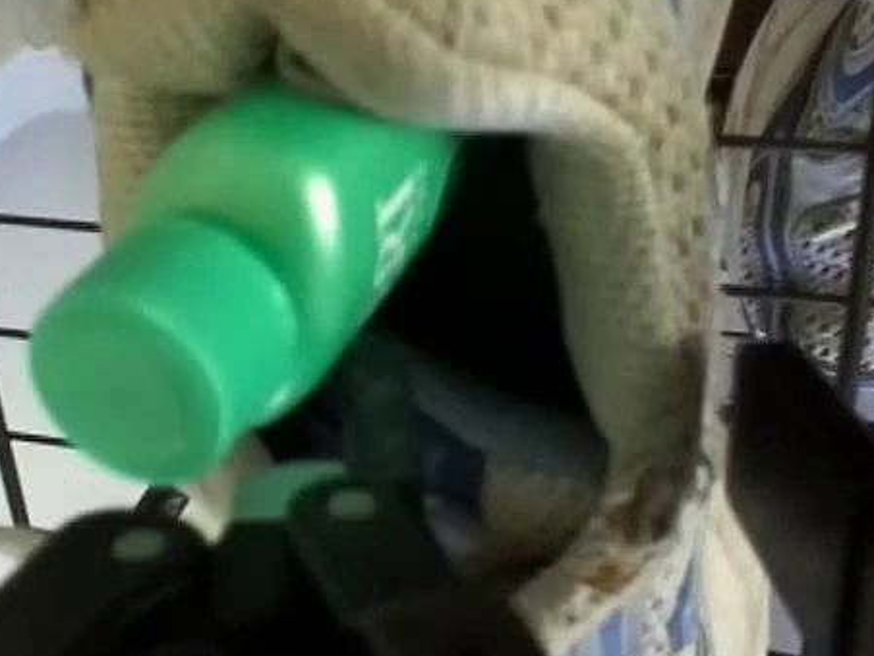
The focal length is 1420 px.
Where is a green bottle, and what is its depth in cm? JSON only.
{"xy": [203, 326], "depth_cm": 13.1}
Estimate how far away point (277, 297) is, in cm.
13.8
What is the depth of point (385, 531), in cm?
12.2
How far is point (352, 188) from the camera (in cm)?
14.4
